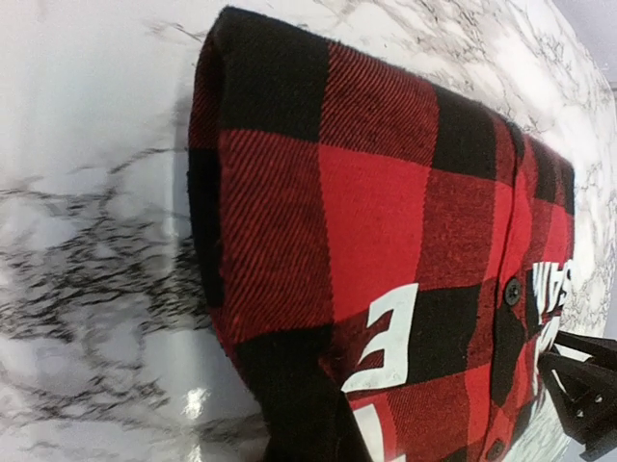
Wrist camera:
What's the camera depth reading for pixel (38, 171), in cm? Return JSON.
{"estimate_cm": 7.6}
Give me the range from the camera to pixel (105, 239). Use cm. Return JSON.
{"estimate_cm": 9.0}
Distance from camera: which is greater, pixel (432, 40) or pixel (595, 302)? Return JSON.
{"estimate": "pixel (595, 302)"}
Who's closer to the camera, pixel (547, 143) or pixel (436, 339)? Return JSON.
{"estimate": "pixel (436, 339)"}
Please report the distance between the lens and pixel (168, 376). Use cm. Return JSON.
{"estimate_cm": 10.2}
